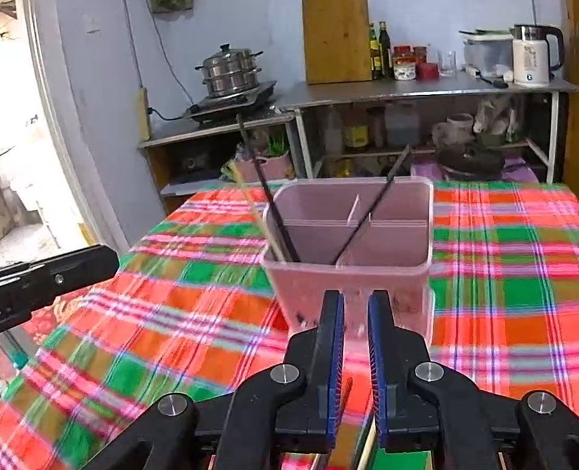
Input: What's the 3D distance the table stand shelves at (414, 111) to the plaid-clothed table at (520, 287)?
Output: 1364mm
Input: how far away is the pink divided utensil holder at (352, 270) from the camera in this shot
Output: 285mm
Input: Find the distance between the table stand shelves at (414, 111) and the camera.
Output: 1508mm
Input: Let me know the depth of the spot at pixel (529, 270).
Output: 347mm
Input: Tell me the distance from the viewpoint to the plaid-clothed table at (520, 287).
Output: 335mm
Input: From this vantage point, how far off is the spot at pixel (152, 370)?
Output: 376mm
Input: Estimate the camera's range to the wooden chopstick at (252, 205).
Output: 336mm
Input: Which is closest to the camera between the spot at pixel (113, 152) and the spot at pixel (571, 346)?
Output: The spot at pixel (571, 346)
